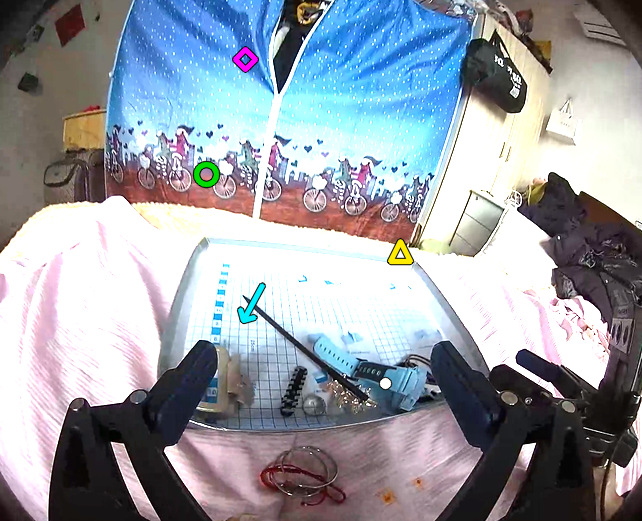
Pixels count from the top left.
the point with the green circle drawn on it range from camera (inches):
34.6
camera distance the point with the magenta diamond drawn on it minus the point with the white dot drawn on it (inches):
18.7
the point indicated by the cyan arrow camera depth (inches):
10.3
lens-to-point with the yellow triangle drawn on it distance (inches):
21.1
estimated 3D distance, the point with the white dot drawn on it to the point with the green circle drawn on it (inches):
37.7
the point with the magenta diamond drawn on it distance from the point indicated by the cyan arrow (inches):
36.1
